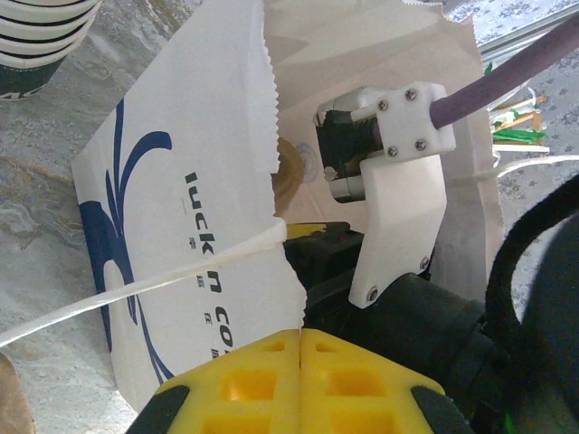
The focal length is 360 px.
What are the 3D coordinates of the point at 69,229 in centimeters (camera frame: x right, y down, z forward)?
(-19.5, 1.0, 30.5)

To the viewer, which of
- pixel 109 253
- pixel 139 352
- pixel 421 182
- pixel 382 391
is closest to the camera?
pixel 382 391

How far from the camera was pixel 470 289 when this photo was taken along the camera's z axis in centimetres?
18.5

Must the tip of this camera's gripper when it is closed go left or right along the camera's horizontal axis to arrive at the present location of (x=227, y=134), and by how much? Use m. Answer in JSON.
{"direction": "left", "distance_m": 0.023}

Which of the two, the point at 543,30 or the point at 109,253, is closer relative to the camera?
the point at 109,253

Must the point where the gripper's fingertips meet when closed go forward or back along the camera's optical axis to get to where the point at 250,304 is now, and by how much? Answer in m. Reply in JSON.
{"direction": "forward", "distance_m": 0.028}

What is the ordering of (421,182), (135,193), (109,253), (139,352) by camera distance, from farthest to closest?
(109,253) > (139,352) > (135,193) > (421,182)

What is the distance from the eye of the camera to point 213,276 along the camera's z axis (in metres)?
0.136

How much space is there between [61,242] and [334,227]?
0.249 meters

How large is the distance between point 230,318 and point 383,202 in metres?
0.070

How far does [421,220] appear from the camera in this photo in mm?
137

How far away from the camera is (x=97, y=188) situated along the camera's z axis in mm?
252

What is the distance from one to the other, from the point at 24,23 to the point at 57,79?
15.4cm

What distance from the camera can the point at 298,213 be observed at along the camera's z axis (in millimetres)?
270

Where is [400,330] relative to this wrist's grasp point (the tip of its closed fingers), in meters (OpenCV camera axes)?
(0.036, 0.005, 0.031)

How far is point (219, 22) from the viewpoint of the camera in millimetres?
109

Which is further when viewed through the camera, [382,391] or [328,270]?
[328,270]

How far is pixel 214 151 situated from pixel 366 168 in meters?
0.052

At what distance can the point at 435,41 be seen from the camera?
156 mm

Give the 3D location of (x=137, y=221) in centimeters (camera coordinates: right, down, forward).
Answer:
(-8.7, 0.2, 19.6)

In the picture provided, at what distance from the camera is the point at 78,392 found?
11.72 inches

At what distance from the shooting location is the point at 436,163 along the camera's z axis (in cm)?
13.6

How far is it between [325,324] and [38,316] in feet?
0.898

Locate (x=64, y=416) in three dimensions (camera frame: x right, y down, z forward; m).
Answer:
(-0.189, 0.164, 0.290)

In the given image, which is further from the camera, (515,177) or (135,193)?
(515,177)

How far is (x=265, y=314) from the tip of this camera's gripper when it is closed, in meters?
0.024

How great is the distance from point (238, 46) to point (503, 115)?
1.671 feet
